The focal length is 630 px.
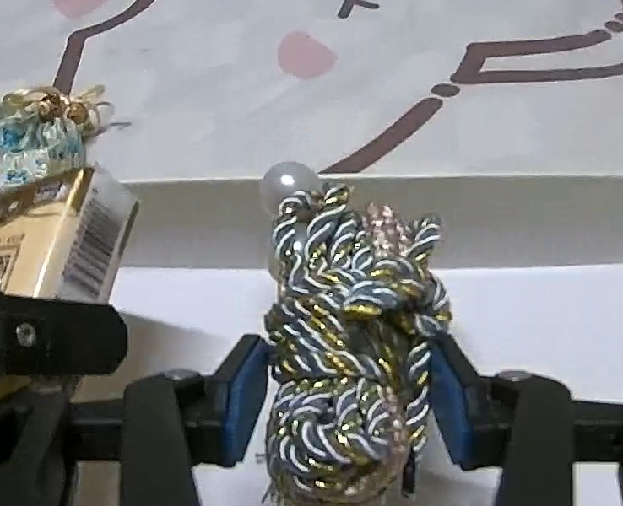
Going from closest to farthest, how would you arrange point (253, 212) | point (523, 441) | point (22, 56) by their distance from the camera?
point (523, 441) → point (253, 212) → point (22, 56)

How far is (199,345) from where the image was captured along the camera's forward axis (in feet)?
0.76

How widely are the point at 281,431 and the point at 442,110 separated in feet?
0.69

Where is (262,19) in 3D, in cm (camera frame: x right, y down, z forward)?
(-3.0, -13.6, 35.0)

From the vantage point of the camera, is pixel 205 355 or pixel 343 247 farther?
pixel 205 355

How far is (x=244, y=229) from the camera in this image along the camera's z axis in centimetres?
23.1

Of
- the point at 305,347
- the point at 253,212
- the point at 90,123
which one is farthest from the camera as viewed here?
the point at 90,123

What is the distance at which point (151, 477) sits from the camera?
69 mm

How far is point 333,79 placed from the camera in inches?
12.43

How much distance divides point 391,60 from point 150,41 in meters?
0.14

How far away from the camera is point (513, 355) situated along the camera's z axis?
219 millimetres

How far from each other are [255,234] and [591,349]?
133 mm

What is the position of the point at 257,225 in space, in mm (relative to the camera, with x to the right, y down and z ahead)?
(-20, -10, 229)

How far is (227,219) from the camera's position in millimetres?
228

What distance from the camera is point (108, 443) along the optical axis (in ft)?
0.30

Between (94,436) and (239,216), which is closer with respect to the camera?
(94,436)

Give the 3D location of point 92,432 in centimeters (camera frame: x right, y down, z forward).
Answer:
(-3.4, 2.8, 9.1)

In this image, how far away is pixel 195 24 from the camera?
0.35 m

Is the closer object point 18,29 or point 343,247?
point 343,247

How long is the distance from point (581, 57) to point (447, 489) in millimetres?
246

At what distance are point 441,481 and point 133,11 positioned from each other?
0.32 m

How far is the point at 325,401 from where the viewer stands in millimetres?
129
